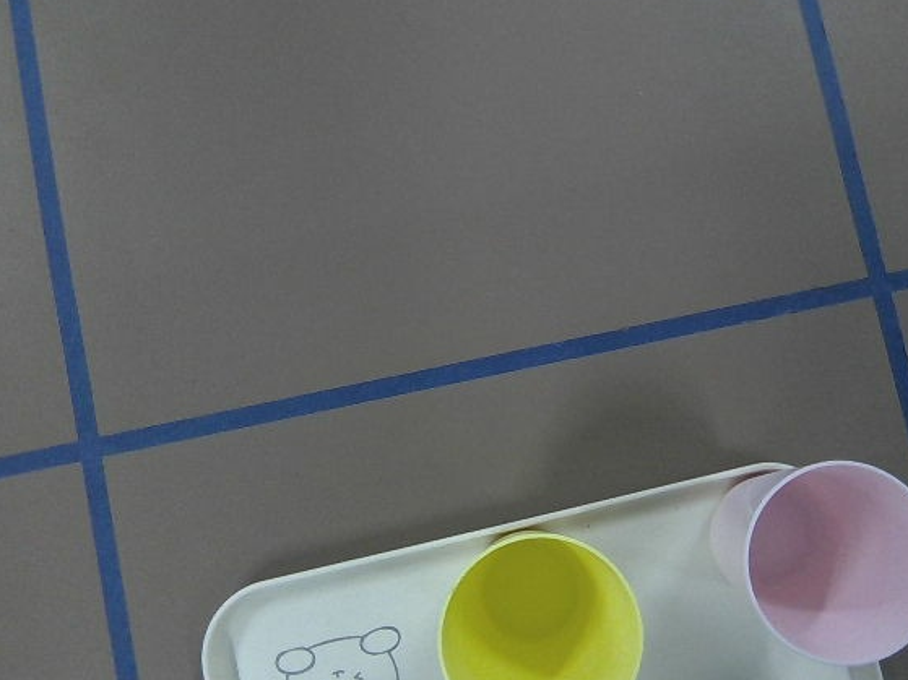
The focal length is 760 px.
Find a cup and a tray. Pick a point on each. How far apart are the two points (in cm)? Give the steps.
Cup: at (830, 546), depth ≈ 35.4 cm
Tray: at (319, 659), depth ≈ 35.9 cm
Difference in the image plane ≈ 24.7 cm
Depth difference = 35.9 - 35.4 = 0.5 cm
Distance = √(difference in the image plane² + depth difference²) = √(24.7² + 0.5²) = 24.7 cm
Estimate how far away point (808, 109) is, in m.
0.388
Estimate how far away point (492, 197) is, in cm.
38.1
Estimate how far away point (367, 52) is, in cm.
38.6
